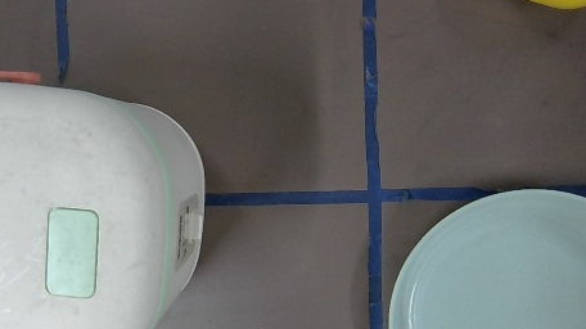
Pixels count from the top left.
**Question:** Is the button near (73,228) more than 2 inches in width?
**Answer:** no

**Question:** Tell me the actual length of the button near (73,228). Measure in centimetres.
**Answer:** about 4.5 centimetres

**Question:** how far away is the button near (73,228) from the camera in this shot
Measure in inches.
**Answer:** about 11.8 inches

